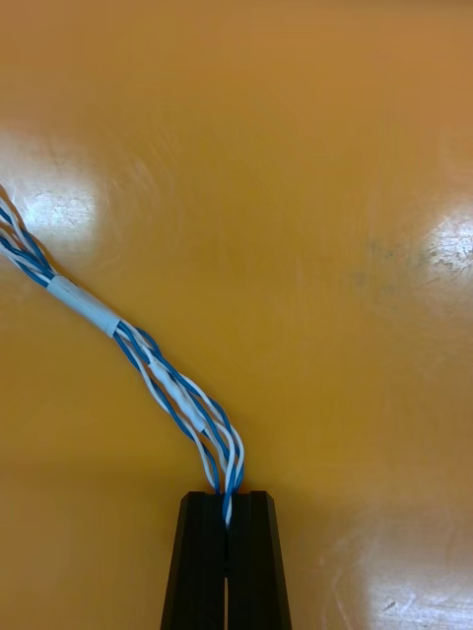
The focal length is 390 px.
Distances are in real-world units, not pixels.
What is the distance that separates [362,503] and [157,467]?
57 millimetres

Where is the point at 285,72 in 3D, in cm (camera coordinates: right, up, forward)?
(1.4, 5.9, 9.4)

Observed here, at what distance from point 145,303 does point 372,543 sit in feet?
0.297

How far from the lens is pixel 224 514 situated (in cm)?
9.4

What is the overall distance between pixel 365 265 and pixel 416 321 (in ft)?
0.065

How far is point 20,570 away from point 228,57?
15.0 centimetres

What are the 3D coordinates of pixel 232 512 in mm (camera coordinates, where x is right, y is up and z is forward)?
(1, -49, 95)

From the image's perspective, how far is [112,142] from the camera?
97mm

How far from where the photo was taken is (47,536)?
0.109m

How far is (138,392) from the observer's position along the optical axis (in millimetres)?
103

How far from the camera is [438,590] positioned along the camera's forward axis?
107 mm

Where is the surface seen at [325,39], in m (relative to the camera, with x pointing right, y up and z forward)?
(0.024, 0.067, 0.093)

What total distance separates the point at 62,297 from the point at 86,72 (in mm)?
56

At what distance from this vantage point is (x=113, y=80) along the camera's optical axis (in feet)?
0.312

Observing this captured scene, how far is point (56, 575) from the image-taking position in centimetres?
11.0

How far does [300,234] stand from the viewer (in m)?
0.098

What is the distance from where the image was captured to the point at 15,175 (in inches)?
3.85
